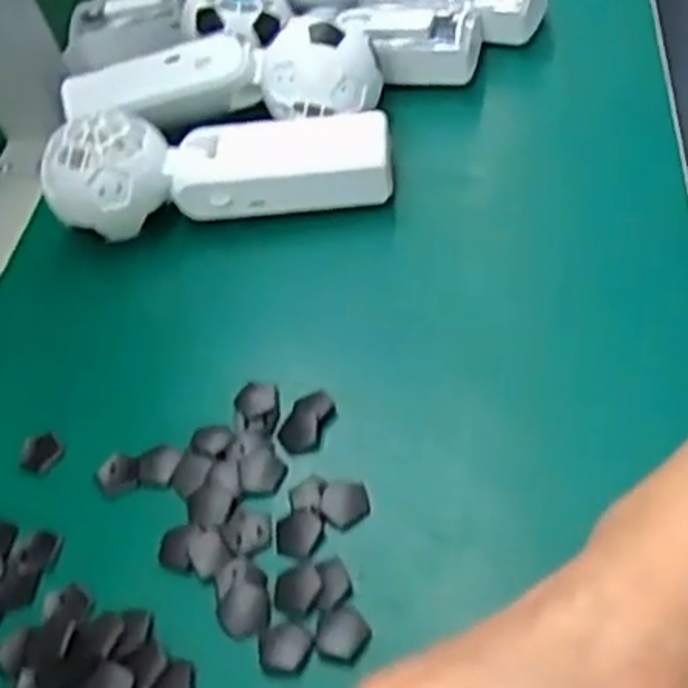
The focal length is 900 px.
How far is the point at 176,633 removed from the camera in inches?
13.02

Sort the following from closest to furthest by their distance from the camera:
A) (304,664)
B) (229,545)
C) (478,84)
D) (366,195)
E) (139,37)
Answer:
(304,664)
(229,545)
(366,195)
(478,84)
(139,37)

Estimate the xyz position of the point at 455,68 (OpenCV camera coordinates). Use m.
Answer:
(0.062, -0.154, 0.495)

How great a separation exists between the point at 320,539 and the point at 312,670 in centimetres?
4.8

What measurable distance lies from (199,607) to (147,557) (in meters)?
0.031

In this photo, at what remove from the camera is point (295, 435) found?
37.6cm

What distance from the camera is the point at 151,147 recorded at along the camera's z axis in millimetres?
459

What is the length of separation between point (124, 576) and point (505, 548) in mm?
143

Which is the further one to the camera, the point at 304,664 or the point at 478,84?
the point at 478,84

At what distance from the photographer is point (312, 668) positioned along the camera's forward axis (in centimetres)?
31.2

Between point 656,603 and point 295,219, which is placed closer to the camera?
point 656,603

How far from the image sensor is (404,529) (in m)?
0.339

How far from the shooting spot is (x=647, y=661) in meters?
0.185

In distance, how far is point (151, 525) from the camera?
0.361 metres

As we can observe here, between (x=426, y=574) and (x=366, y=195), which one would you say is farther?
(x=366, y=195)

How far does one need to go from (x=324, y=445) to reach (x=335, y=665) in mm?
89

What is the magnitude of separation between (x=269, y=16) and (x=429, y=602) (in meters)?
0.346

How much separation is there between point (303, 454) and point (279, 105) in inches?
7.76

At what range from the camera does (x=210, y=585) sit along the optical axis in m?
0.340

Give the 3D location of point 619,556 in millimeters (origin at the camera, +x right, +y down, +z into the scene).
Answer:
(64, 49, 207)

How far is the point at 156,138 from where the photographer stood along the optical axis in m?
0.464

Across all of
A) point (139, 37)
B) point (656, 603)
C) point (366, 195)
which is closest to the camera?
point (656, 603)

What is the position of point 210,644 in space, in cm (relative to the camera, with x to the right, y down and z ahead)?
(-4.6, 10.5, 32.5)
